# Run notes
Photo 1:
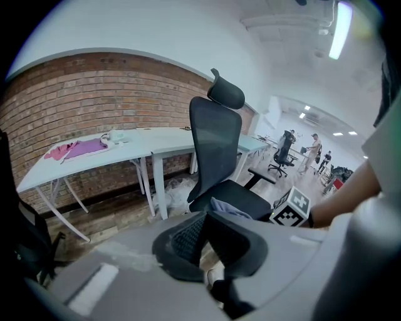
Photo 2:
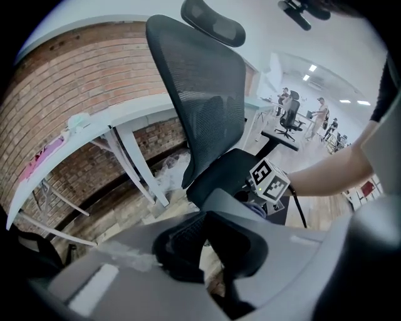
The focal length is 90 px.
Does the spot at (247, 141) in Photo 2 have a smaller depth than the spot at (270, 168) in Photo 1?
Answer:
yes
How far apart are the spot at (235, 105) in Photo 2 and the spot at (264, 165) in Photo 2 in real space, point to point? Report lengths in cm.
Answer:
~32.6 cm
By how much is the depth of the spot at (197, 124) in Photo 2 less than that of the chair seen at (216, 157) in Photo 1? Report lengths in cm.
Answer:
28.5 cm
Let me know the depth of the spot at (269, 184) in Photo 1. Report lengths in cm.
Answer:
~178.2 cm
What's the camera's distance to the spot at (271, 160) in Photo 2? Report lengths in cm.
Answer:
~135.7 cm
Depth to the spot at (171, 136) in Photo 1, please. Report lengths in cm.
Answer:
~66.4 cm
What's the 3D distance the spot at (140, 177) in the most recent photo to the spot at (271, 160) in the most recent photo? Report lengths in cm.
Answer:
~185.9 cm
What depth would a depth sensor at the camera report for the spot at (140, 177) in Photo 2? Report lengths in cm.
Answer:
~91.7 cm
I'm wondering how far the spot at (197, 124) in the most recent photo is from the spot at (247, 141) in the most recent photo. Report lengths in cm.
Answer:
~170.0 cm
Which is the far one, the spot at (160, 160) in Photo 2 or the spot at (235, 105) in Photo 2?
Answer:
the spot at (160, 160) in Photo 2
